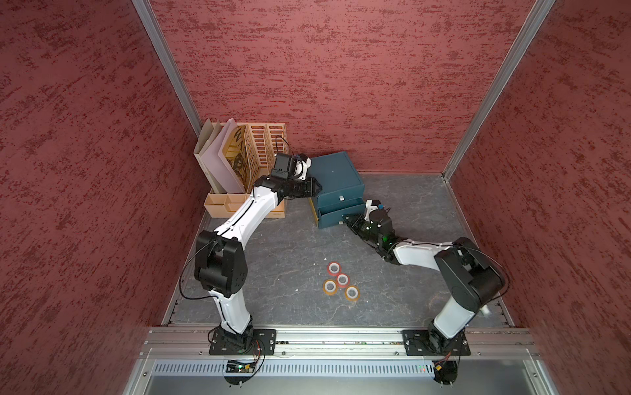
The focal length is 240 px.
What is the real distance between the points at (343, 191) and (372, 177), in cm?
41.2
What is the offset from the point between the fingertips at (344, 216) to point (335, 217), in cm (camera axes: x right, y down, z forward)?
-3.6, 0.3, -2.1
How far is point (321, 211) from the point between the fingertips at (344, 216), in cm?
9.3
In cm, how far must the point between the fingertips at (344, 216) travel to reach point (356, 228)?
10.6
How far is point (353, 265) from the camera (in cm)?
92.3
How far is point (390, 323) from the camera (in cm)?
79.7
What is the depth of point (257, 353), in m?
0.730
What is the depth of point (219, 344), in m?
0.747
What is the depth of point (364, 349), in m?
0.747
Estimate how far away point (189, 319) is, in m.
0.798
